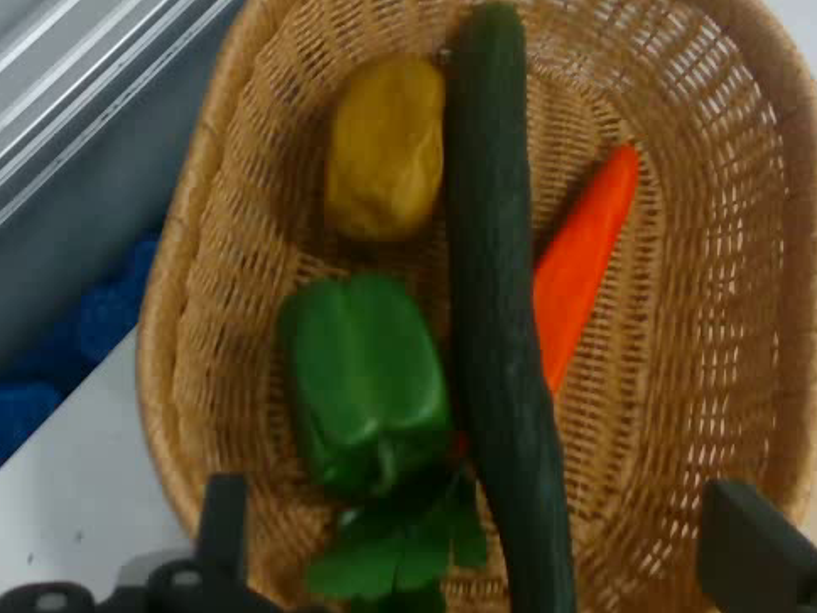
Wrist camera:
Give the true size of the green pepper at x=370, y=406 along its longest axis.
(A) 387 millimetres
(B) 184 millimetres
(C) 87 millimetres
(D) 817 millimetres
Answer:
(C) 87 millimetres
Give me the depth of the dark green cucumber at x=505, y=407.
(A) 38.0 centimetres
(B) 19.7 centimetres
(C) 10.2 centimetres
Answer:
(A) 38.0 centimetres
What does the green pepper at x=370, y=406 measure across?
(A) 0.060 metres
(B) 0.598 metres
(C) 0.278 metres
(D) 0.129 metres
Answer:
(A) 0.060 metres
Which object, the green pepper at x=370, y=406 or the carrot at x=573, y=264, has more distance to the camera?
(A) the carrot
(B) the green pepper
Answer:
(A) the carrot
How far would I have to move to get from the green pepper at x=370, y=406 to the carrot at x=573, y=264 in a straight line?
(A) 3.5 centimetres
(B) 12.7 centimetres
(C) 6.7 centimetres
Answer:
(B) 12.7 centimetres
